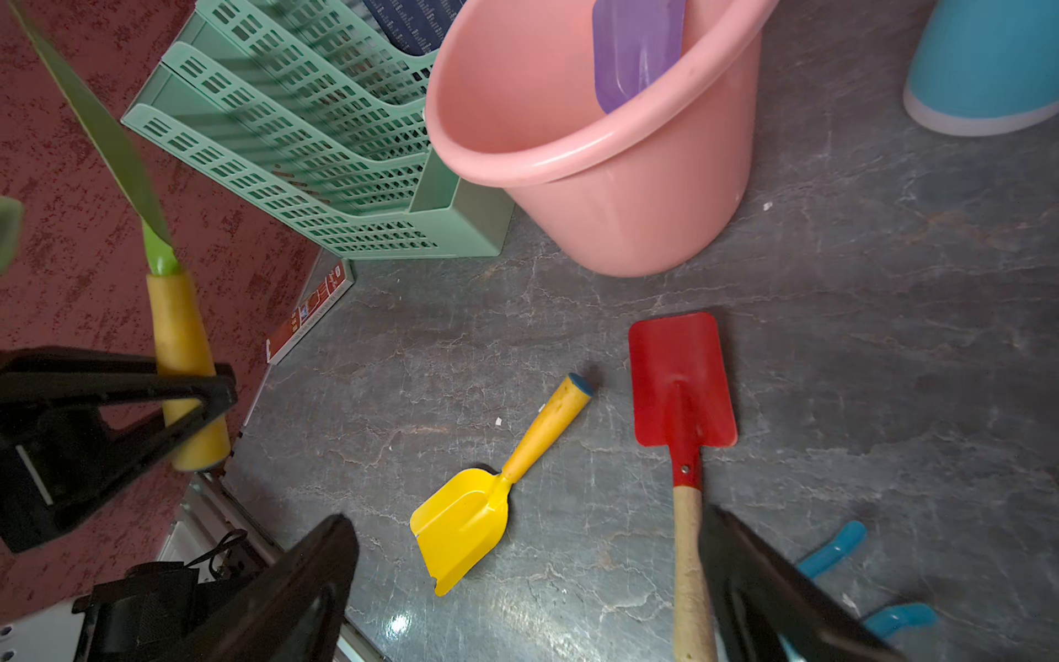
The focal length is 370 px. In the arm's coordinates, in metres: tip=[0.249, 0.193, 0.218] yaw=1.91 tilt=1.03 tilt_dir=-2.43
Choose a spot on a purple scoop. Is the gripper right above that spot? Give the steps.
Purple scoop: pixel (637, 28)
Where the gripper would land: (673, 528)
Error right in the image ≈ 0.045 m (measured in the arm's xy plane; from this camera angle, the point appears left of the landing spot)
Error up in the image ≈ 0.303 m
Image right, in the arm's axes = (cos(yaw), sin(yaw)) = (cos(1.91), sin(1.91)) = (-0.333, 0.943)
Image up, in the arm's axes = (-sin(yaw), cos(yaw)) = (-0.943, -0.333)
Move = error right * image right + error up * image up = 0.045 * (-0.333, 0.943) + 0.303 * (-0.943, -0.333) = (-0.301, -0.058) m
Target = tip + move = (0.249, 0.193) + (-0.301, -0.058) = (-0.052, 0.135) m
Length of the move = sqrt((-0.301)^2 + (-0.058)^2) = 0.307 m
Lined up (within 0.02 m)? 0.307 >= 0.02, so no
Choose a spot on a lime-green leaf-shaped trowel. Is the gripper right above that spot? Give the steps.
Lime-green leaf-shaped trowel: pixel (182, 346)
Where the gripper would land: (673, 528)
Error right in the image ≈ -0.186 m
Error up in the image ≈ 0.076 m
Image right, in the arm's axes = (cos(yaw), sin(yaw)) = (cos(1.91), sin(1.91)) = (-0.333, 0.943)
Image up, in the arm's axes = (-sin(yaw), cos(yaw)) = (-0.943, -0.333)
Move = error right * image right + error up * image up = -0.186 * (-0.333, 0.943) + 0.076 * (-0.943, -0.333) = (-0.010, -0.201) m
Target = tip + move = (0.249, 0.193) + (-0.010, -0.201) = (0.239, -0.008) m
Length of the move = sqrt((-0.010)^2 + (-0.201)^2) = 0.201 m
Lined up (within 0.02 m)? 0.201 >= 0.02, so no
